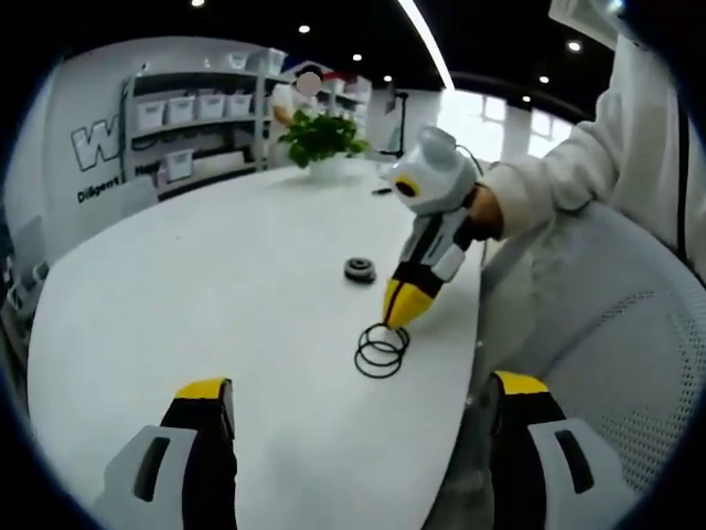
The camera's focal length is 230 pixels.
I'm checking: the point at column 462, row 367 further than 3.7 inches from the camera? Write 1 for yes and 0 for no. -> 1
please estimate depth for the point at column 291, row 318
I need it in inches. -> 9.7 inches
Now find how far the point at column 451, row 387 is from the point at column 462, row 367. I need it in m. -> 0.028 metres
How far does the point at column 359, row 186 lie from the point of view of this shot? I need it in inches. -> 34.3 inches
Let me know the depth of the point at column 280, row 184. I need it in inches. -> 34.0 inches
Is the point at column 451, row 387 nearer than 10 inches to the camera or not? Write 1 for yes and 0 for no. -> 1
